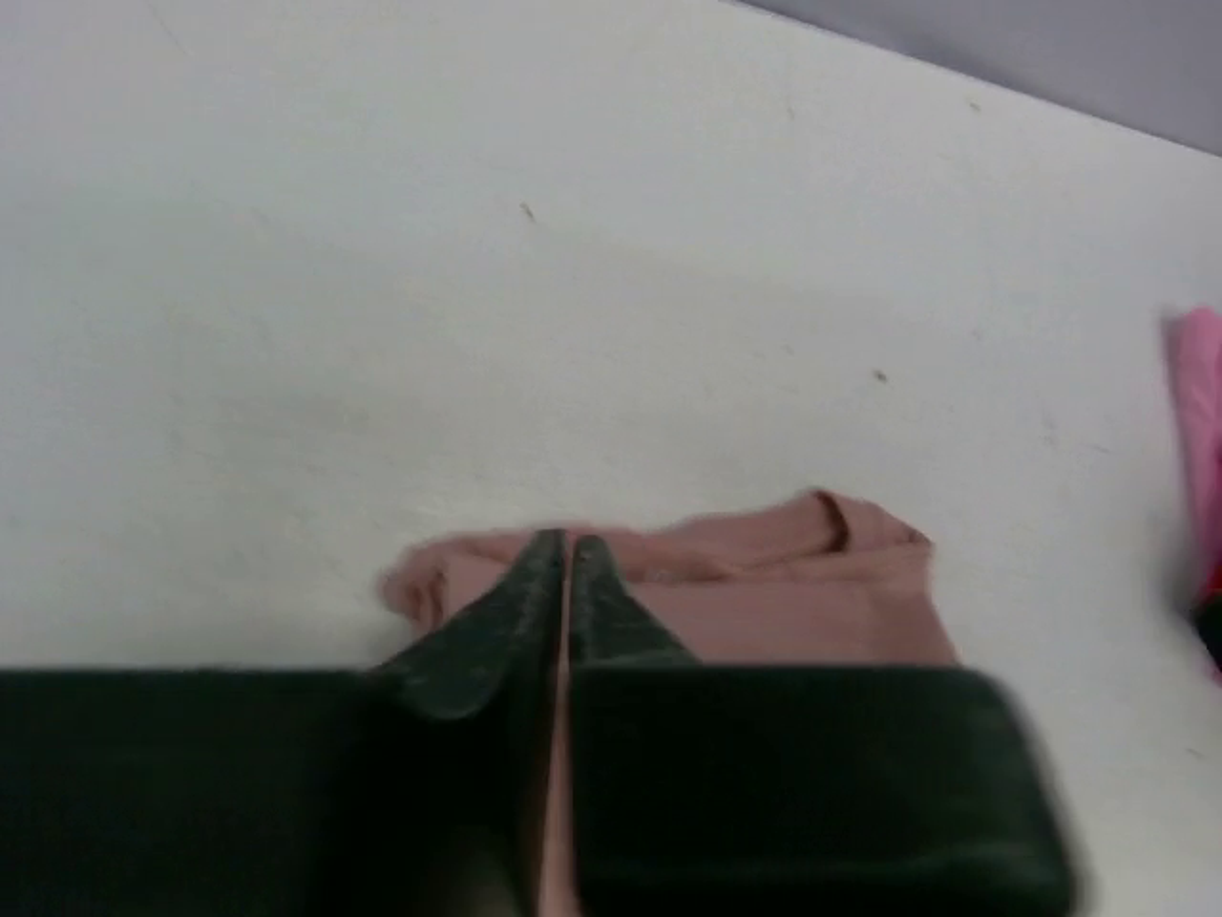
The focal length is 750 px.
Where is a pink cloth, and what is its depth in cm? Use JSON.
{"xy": [1194, 342], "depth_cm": 44.9}
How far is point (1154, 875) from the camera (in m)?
0.381
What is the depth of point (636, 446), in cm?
36.2
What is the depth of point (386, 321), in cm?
34.5
